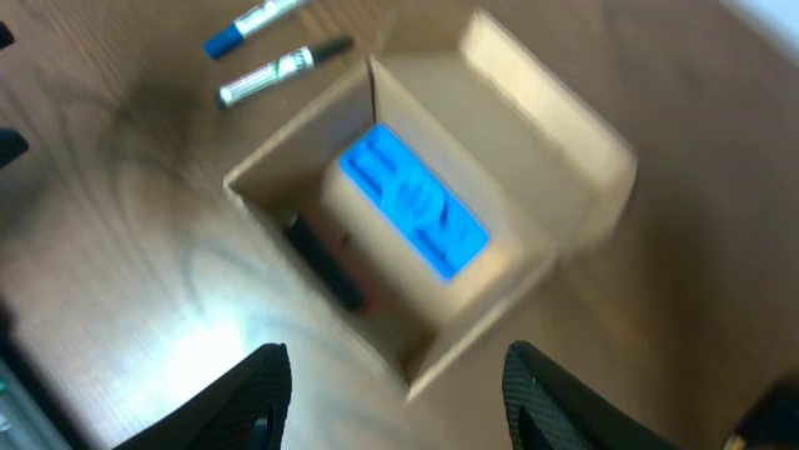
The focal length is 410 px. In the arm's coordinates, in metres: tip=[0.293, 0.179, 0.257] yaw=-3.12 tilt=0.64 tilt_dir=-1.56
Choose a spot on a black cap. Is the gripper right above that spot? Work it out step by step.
Black cap: pixel (322, 50)
Going straight down, the gripper lands at: (393, 327)
Gap right in the picture ~ -0.070 m
Gap up in the picture ~ 0.259 m
Picture right, in the arm's axes = (cos(yaw), sin(yaw)) = (cos(-3.12), sin(-3.12)) = (-1.000, -0.022)
Picture up, in the arm's axes = (-sin(yaw), cos(yaw)) = (0.022, -1.000)
Move = gap right * picture right + gap up * picture up = -0.070 * (-1.000, -0.022) + 0.259 * (0.022, -1.000) = (0.076, -0.257) m
Target = tip + move = (0.293, 0.179) + (0.076, -0.257) = (0.369, -0.078) m
Distance to move = sqrt(0.076**2 + (-0.257)**2) = 0.268 m
Lined up (within 0.02 m)? 0.268 >= 0.02, so no
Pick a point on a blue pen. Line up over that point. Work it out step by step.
Blue pen: pixel (240, 35)
Going straight down, the gripper lands at: (393, 327)
Gap right in the picture ~ -0.152 m
Gap up in the picture ~ 0.273 m
Picture right, in the arm's axes = (cos(yaw), sin(yaw)) = (cos(-3.12), sin(-3.12)) = (-1.000, -0.022)
Picture up, in the arm's axes = (-sin(yaw), cos(yaw)) = (0.022, -1.000)
Move = gap right * picture right + gap up * picture up = -0.152 * (-1.000, -0.022) + 0.273 * (0.022, -1.000) = (0.158, -0.270) m
Target = tip + move = (0.293, 0.179) + (0.158, -0.270) = (0.451, -0.091) m
Distance to move = sqrt(0.158**2 + (-0.270)**2) = 0.313 m
Lined up to begin with (within 0.02 m)? 0.313 >= 0.02, so no
